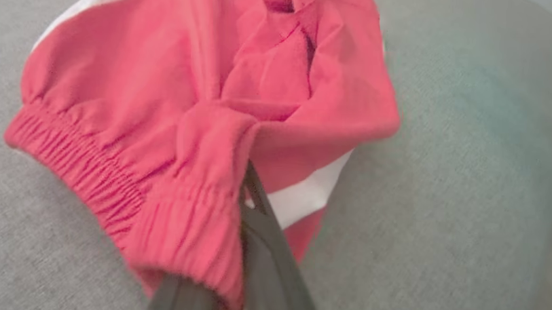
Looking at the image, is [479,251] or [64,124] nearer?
[64,124]

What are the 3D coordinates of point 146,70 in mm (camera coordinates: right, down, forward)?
(-69, -45, 167)

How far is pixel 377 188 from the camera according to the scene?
0.207m

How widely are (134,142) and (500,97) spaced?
0.315 metres

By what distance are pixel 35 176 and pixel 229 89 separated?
0.108m

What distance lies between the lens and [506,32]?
399 mm

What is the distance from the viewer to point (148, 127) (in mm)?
141

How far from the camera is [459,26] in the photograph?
1.212ft

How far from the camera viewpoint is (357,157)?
214mm

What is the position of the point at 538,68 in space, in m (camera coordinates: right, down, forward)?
(0.274, -0.092, 0.374)

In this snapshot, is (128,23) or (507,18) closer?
(128,23)

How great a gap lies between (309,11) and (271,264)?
20.9 centimetres

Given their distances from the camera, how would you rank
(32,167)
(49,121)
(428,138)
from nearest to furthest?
(49,121)
(32,167)
(428,138)

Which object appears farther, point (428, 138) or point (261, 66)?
point (428, 138)

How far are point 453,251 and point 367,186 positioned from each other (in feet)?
0.194

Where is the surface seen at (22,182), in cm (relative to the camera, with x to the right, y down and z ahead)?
(-12.4, 1.4, 14.7)

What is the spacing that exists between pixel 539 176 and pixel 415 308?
176 mm

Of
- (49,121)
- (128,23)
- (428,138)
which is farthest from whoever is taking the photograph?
(428,138)

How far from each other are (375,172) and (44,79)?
0.187 m

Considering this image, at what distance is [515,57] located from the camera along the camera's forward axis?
36.7cm

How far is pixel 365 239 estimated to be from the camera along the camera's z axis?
187 mm

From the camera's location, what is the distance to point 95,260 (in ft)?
0.454

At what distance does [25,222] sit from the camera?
0.137m
